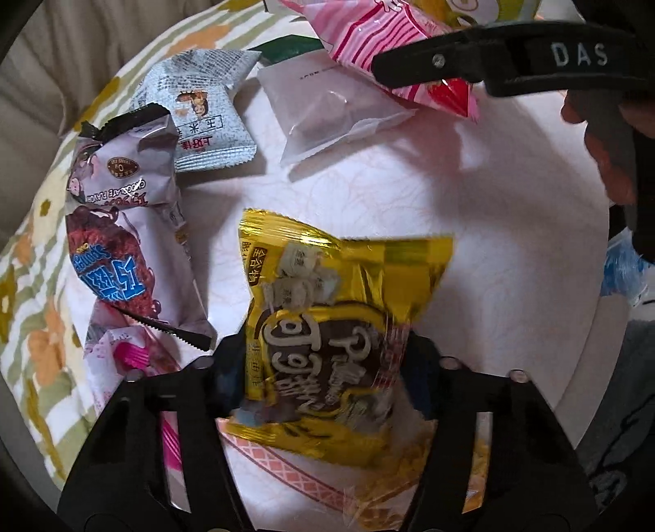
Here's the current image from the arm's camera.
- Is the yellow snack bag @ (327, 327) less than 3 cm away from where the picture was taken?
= no
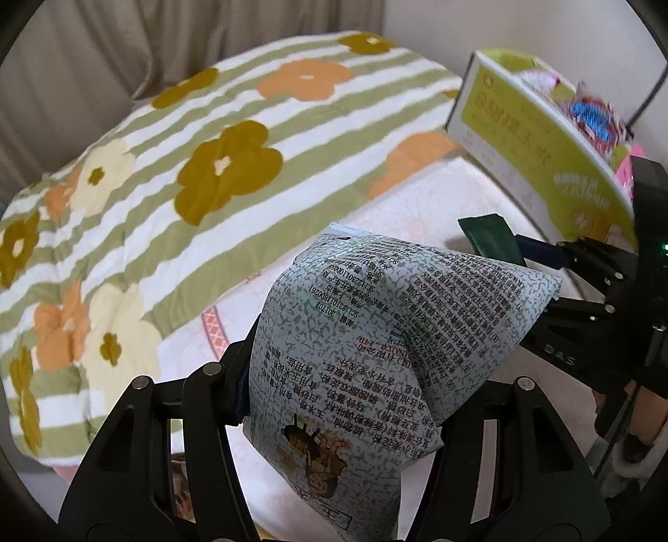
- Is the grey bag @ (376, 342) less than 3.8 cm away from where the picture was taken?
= no
